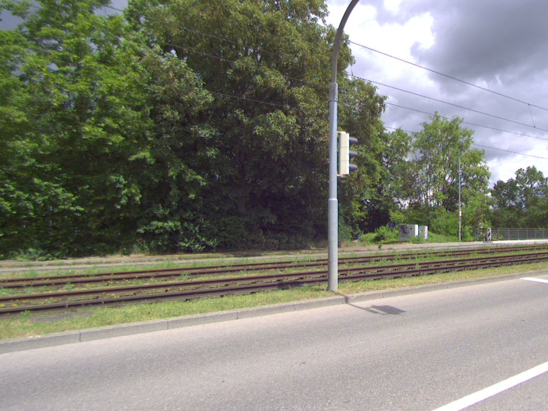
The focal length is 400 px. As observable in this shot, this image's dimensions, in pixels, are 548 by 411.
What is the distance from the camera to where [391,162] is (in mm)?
46664

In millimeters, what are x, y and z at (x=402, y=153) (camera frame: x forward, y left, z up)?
(46489, -15269, 5951)

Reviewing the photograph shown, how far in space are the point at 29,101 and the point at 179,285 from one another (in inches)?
664

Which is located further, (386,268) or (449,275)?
(386,268)

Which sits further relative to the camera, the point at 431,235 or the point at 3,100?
the point at 431,235

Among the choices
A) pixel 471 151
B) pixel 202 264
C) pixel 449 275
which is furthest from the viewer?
pixel 471 151

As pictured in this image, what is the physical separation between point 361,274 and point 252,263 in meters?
4.03

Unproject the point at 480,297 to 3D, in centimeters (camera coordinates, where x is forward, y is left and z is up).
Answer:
(702, -384, -165)

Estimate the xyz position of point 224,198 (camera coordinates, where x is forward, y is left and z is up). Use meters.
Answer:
(23.04, 2.73, 0.35)

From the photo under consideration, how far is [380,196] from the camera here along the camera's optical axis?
4318 cm

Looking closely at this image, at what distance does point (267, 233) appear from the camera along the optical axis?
23837mm

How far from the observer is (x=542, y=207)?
5329 cm

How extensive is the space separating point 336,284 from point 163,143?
47.3ft

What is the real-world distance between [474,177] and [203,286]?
38271 millimetres

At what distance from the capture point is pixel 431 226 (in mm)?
36659

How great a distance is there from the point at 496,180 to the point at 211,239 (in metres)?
63.9

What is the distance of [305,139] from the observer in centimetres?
2160

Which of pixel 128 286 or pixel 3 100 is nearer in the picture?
pixel 128 286

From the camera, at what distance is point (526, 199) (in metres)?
60.4

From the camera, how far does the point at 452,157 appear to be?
3890cm

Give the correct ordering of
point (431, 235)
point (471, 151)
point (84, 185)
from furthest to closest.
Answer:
point (471, 151), point (431, 235), point (84, 185)

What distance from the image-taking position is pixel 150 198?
69.7 ft

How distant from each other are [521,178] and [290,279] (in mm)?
66828
